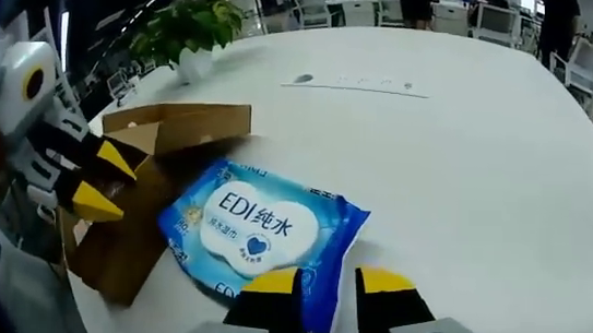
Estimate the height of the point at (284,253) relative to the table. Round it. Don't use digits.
Three centimetres
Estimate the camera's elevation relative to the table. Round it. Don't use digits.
Eighteen centimetres
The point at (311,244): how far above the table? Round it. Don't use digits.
Three centimetres
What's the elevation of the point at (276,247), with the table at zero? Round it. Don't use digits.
Three centimetres
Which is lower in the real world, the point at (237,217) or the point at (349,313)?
The point at (349,313)
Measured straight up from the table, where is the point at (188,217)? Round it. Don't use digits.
Three centimetres
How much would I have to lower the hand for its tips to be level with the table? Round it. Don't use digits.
Five centimetres
